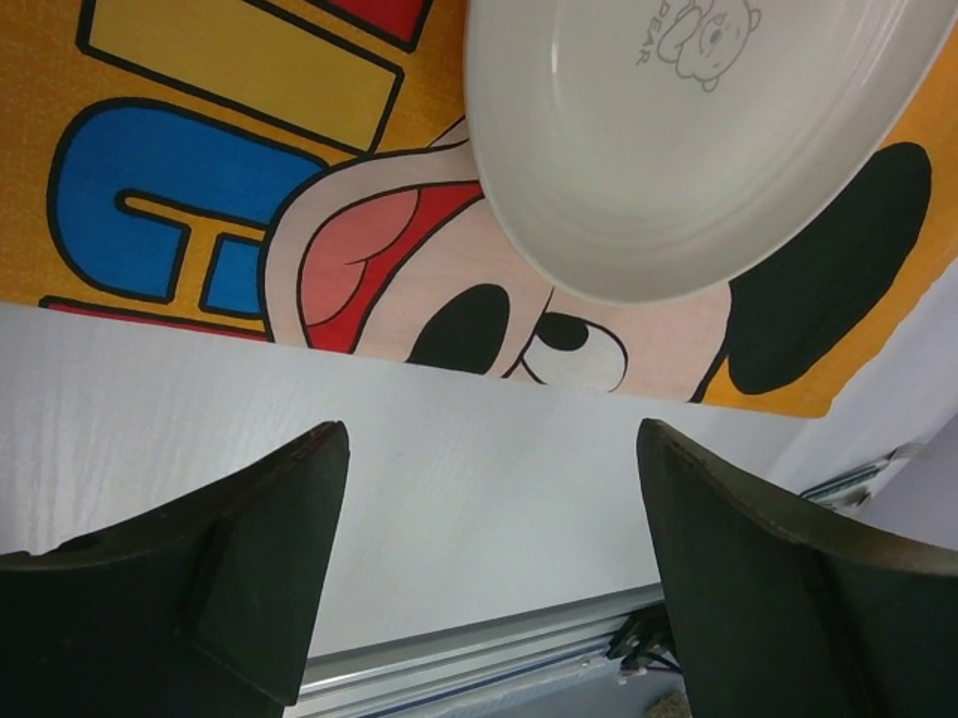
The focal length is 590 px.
(1) Is the fabric @ (250, 171) left or right of the fingertips from this viewpoint?
Solution: Left
(2) is the plate @ (660, 141) right of the gripper? Return a boolean.
Solution: True
